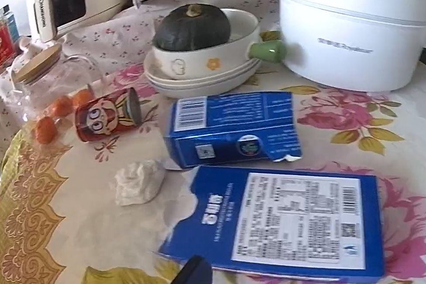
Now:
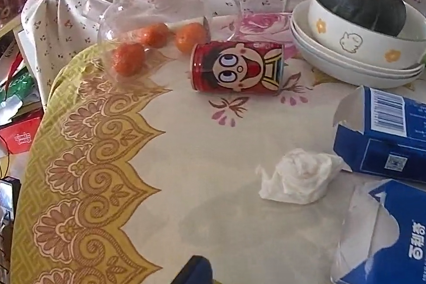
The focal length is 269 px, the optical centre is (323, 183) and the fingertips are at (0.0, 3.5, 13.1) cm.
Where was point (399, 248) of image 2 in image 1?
[194, 218]
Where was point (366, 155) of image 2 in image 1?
[182, 153]
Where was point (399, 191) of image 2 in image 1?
[204, 173]
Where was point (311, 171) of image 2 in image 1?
[131, 176]
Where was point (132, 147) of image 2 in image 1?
[50, 193]
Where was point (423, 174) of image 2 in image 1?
[234, 153]
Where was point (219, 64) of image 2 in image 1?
[90, 118]
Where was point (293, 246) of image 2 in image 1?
[136, 235]
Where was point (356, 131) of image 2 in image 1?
[166, 137]
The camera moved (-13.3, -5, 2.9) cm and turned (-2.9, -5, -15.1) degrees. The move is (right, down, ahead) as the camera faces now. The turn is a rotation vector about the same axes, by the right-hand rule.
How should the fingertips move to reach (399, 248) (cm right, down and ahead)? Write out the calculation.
In image 1: (194, 218)
Lens distortion: too large to triangulate
Depth by eye ≈ 16.7 cm
Right of the camera ≈ 4.9 cm
Down from the camera ≈ 4.3 cm
From the fingertips = (right, down, depth) - fingertips = (4.9, 4.3, 16.7) - (0.0, 3.5, 13.1) = (4.9, 0.8, 3.6) cm
Between the fingers? no
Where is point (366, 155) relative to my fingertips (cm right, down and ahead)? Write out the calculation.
In image 1: (182, 153)
Lens distortion: too large to triangulate
Depth by eye ≈ 20.6 cm
Right of the camera = (x - centre x) · depth / focal length = (366 - 323) · 20.6 / 269 = 3.3 cm
Down from the camera = (y - centre y) · depth / focal length = (155 - 183) · 20.6 / 269 = -2.1 cm
From the fingertips = (right, down, depth) - fingertips = (3.3, -2.1, 20.6) - (0.0, 3.5, 13.1) = (3.3, -5.6, 7.5) cm
Between the fingers? no
